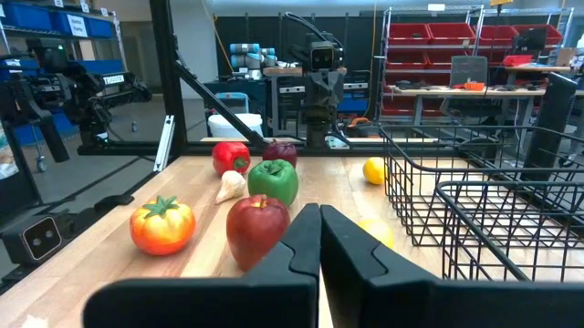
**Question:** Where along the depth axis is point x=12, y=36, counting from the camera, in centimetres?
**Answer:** 271.4 centimetres

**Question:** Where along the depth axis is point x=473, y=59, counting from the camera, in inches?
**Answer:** 123.0 inches

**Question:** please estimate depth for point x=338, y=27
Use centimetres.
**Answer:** 395.3 centimetres

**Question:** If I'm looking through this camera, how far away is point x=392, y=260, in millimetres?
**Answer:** 66 millimetres

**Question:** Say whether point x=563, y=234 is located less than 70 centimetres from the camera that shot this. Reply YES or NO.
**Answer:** YES

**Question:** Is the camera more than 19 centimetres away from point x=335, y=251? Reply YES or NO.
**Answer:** NO

